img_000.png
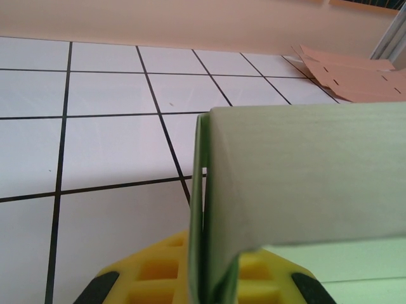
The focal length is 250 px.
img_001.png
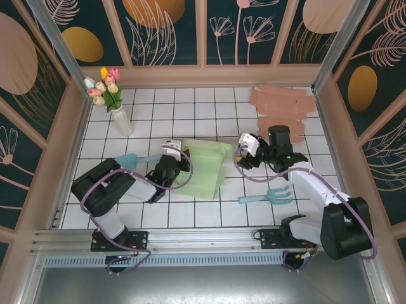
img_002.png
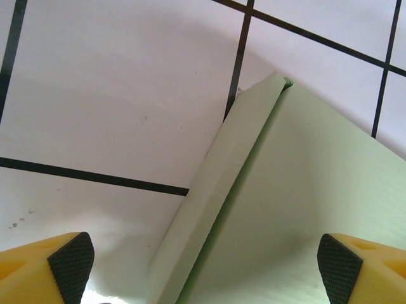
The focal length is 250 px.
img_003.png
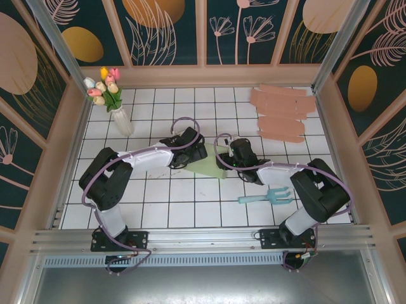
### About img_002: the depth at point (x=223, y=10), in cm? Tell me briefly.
The distance between the lens and point (x=223, y=10) is 12.9 cm.

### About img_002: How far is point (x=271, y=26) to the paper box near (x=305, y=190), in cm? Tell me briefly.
The paper box near (x=305, y=190) lies at a distance from point (x=271, y=26) of about 9.3 cm.

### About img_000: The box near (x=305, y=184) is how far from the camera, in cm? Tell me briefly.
The camera is separated from the box near (x=305, y=184) by 7.3 cm.

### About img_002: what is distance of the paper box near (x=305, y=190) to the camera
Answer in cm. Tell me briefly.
The paper box near (x=305, y=190) has a depth from the camera of 9.7 cm.

